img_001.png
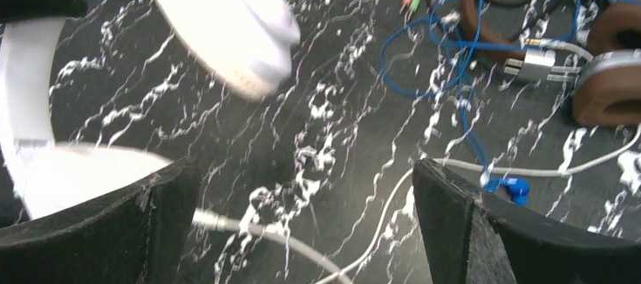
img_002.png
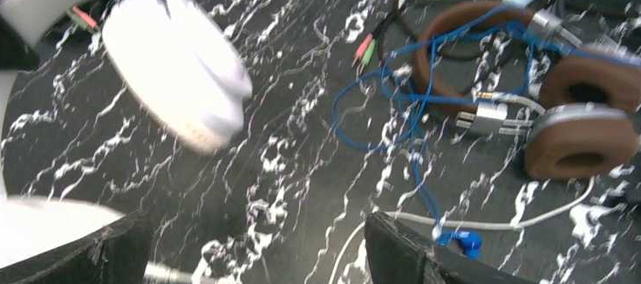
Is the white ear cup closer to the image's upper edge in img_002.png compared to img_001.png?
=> no
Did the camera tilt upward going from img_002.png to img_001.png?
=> no
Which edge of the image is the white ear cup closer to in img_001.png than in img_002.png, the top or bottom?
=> top
